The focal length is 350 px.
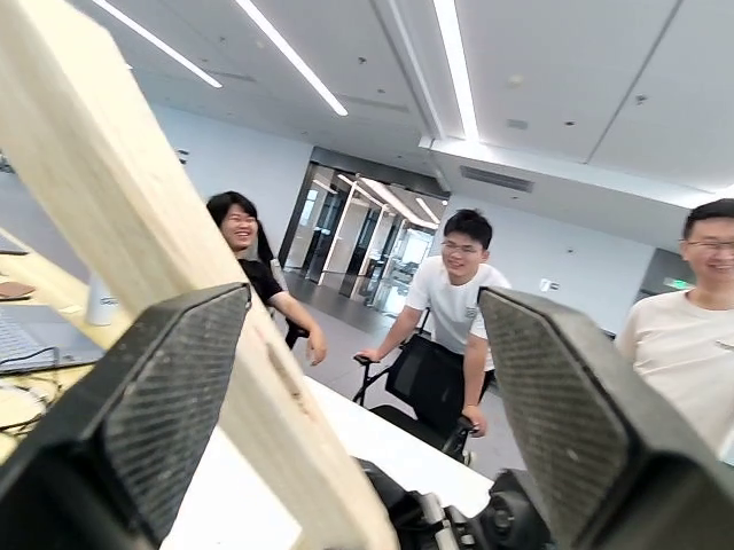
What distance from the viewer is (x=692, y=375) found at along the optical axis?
978mm

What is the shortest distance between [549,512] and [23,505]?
84 mm

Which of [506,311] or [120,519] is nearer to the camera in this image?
[120,519]

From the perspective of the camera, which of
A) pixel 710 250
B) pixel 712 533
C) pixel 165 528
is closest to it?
pixel 712 533

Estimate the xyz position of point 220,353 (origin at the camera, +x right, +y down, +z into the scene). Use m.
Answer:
(-0.035, 0.017, 0.084)

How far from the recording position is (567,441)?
0.199 feet

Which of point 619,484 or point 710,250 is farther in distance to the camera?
point 710,250

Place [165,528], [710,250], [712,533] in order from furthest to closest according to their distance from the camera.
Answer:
[710,250] → [165,528] → [712,533]

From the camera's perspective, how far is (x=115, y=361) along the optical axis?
2.23 inches

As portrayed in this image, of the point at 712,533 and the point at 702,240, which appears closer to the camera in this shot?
the point at 712,533

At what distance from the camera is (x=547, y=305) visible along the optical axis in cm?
7.1

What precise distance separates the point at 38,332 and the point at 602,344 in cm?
109.8

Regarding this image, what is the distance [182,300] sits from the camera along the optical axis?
7.3 cm

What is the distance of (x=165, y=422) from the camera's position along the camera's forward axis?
2.44 inches

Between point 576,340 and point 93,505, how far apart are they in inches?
3.12

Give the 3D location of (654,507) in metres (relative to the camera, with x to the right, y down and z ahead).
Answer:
(0.039, 0.030, 0.047)

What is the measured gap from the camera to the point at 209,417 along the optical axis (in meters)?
0.080

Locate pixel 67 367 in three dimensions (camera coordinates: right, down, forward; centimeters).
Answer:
(-63.1, 17.8, 74.0)

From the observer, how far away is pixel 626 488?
0.160 feet

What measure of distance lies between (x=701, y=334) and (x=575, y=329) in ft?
4.285

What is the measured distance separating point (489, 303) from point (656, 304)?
4.401 ft

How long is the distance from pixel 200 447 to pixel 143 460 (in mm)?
21

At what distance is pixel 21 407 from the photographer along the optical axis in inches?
23.56
